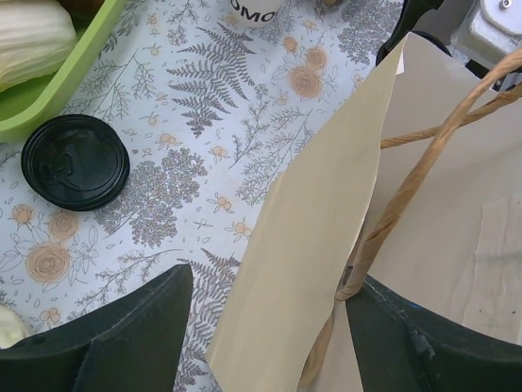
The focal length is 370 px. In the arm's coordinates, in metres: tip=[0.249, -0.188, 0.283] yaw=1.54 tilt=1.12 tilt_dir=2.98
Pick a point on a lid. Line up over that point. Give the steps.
Lid: at (75, 160)
Spot straight below the gripper: (204, 300)
Offset right in the image ≈ -0.135 m
Offset up in the image ≈ 0.132 m
Image right, in the arm's axes = (cos(yaw), sin(yaw)) = (cos(1.54), sin(1.54)) = (0.031, 1.000)
Image up, in the arm's axes = (-sin(yaw), cos(yaw)) = (-1.000, 0.031)
Move = offset right × image right + offset up × image up = -0.135 × (0.031, 1.000) + 0.132 × (-1.000, 0.031) = (-0.136, -0.131) m
New position = tip + move = (0.249, -0.188) + (-0.136, -0.131) = (0.113, -0.319) m
Length of the move = √((-0.136)² + (-0.131)²) = 0.189 m
Already lined up (within 0.02 m)? 0.189 ≥ 0.02, so no
